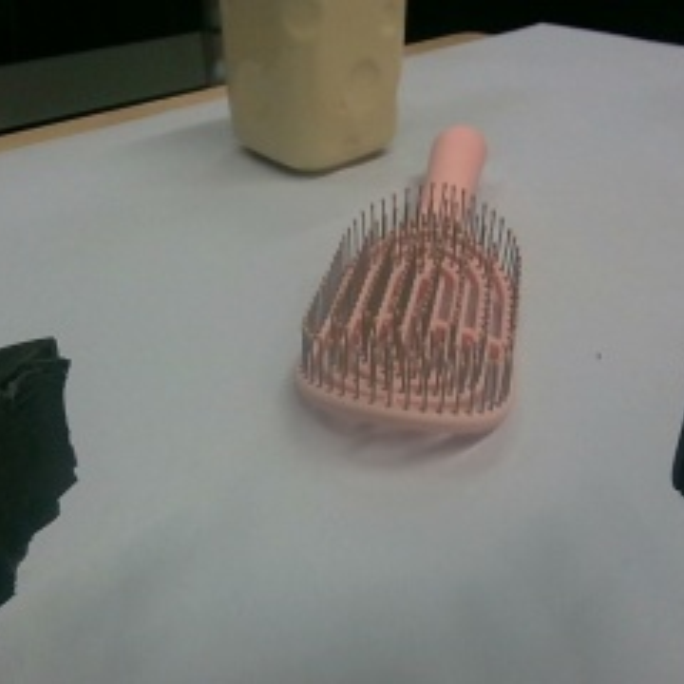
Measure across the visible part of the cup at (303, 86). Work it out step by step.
True size: about 9.9 cm
Edge pixels: (226, 86), (397, 86)
Size in pixels = 397 - 226 = 171 px
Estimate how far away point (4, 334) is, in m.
0.239
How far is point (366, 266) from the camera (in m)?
0.242
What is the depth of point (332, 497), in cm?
17.8
